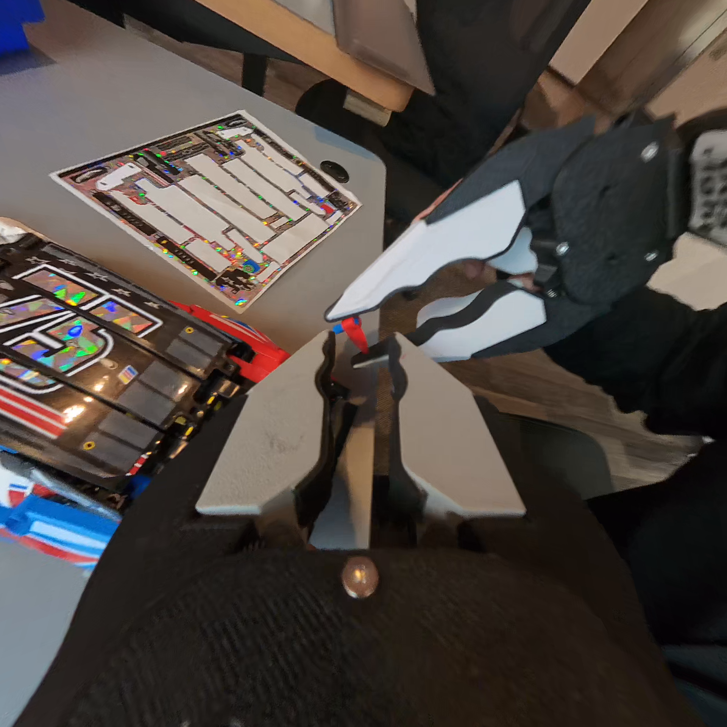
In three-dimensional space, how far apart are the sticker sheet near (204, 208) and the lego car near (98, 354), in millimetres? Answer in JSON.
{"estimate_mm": 184}
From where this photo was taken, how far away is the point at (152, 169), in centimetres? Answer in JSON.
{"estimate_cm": 24.9}
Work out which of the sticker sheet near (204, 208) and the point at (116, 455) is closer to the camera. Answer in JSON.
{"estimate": "point at (116, 455)"}
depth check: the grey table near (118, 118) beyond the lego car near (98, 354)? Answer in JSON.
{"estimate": true}
